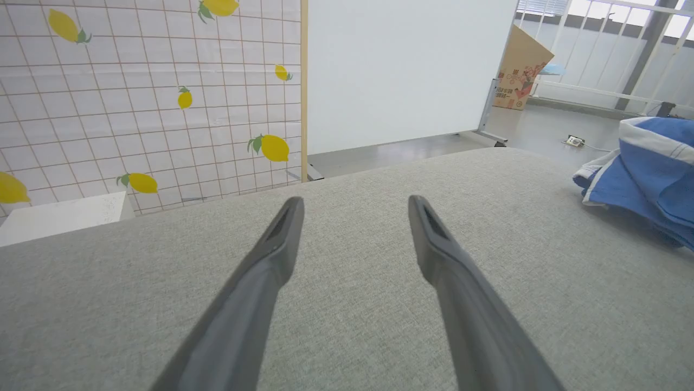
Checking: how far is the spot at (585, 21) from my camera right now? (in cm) 238 centimeters.
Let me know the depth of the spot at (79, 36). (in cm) 46 centimeters.
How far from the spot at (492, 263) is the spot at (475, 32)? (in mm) 1303 millimeters.
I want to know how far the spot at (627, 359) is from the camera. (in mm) 146 millimeters.
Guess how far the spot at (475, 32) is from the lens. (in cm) 117 centimeters.
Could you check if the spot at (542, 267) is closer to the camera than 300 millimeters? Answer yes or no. Yes.
